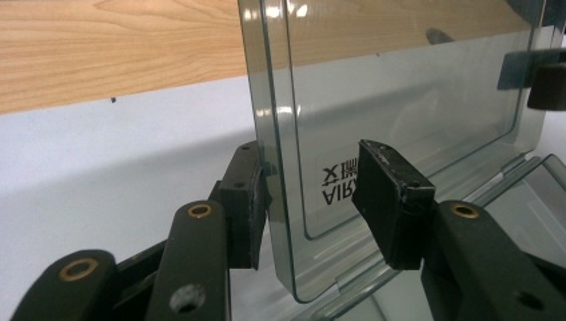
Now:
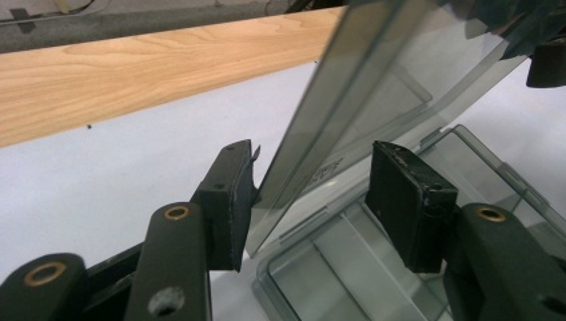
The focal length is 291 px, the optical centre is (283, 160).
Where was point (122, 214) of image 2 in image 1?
[141, 215]
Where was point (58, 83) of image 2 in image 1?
[84, 42]
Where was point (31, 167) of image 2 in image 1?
[40, 143]
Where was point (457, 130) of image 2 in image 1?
[547, 162]
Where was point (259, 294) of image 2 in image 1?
out of view
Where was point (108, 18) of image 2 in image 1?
out of view
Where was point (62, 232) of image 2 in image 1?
[67, 229]
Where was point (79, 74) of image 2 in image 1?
[109, 34]
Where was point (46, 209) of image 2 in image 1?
[51, 198]
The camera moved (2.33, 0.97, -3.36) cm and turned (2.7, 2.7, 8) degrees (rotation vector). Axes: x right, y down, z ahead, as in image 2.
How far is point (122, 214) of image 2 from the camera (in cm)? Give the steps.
In image 1: (141, 215)
Lens distortion: small
Without the rotation = (141, 215) rotated by (-2.7, -2.7, -8) degrees = (132, 252)
Disparity in y = 252 - 214 = 38 px
Pixels from centre = 252 - 160 = 92 px
Depth = (focal length · move down - pixels from centre · move ahead) / disparity = (291 · 0.97 - 92 · (-3.36)) / 38 = (282.27 - (-309.12)) / 38 = 591.39 / 38 = 15.6 cm
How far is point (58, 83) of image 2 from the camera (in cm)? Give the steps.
In image 1: (84, 42)
Lens distortion: small
Without the rotation = (84, 42) rotated by (-2.7, -2.7, -8) degrees = (53, 84)
Disparity in x = 53 - 58 = -5 px, too small to triangulate
Depth ≈ 21.1 cm
